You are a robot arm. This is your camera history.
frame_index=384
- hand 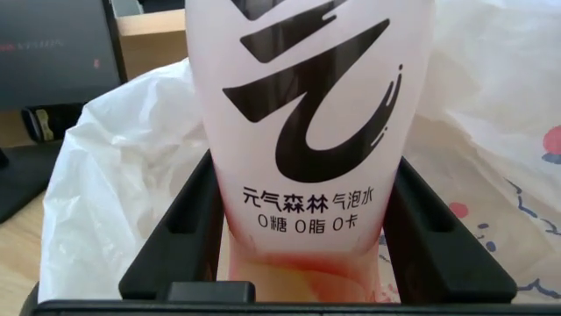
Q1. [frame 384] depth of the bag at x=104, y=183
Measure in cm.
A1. That's 12 centimetres.

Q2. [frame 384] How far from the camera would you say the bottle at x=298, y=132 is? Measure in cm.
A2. I'd estimate 7 centimetres.

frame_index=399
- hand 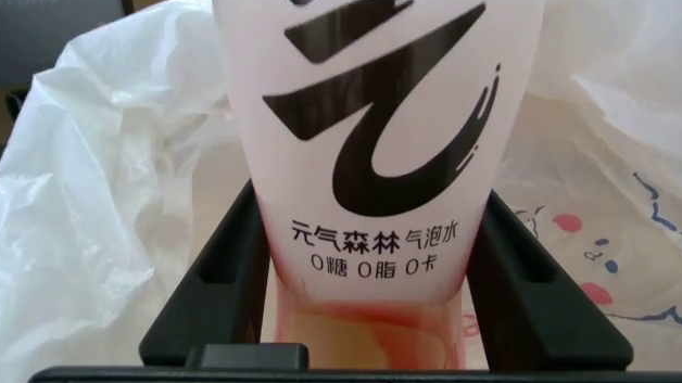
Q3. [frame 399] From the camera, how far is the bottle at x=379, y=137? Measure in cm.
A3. Depth: 6 centimetres.

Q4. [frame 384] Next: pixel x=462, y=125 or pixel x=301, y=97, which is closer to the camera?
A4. The nearer one is pixel x=301, y=97.

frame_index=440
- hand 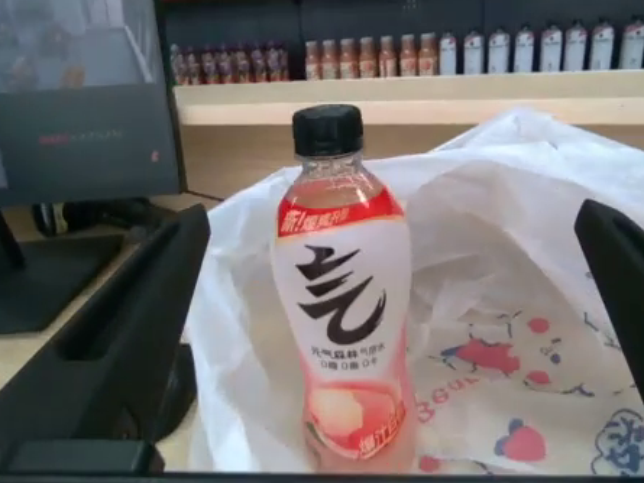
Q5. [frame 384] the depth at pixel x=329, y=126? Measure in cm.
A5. I'd estimate 7 centimetres.

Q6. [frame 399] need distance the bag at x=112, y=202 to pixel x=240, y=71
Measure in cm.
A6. roughly 6 centimetres

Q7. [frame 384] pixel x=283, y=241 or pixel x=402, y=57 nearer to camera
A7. Pretty sure it's pixel x=402, y=57.

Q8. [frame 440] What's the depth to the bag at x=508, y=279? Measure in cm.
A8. The bag at x=508, y=279 sits about 40 centimetres away.

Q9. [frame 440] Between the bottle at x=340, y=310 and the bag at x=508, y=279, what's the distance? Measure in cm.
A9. Straight line: 25 centimetres.

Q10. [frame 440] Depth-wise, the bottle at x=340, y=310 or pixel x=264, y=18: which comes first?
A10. Should be the bottle at x=340, y=310.

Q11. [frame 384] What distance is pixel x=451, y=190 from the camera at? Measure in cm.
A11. Looks like 24 centimetres.

